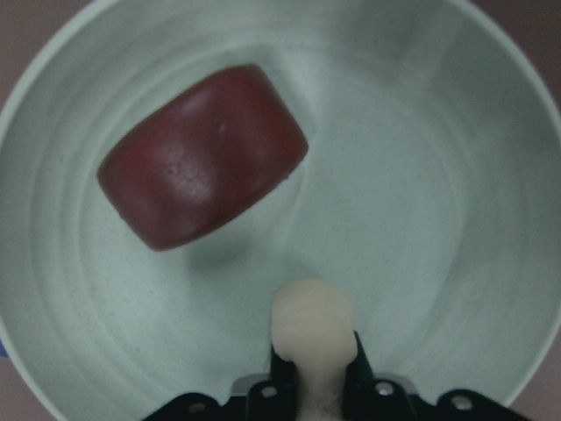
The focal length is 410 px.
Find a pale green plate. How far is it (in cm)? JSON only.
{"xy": [438, 203], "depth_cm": 15.3}
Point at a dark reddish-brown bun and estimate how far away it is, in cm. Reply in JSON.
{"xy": [201, 167], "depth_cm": 10.8}
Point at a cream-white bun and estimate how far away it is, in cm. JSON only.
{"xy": [310, 320], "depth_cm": 14.0}
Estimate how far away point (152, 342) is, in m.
0.17
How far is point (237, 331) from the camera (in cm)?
16.7
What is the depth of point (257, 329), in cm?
16.7
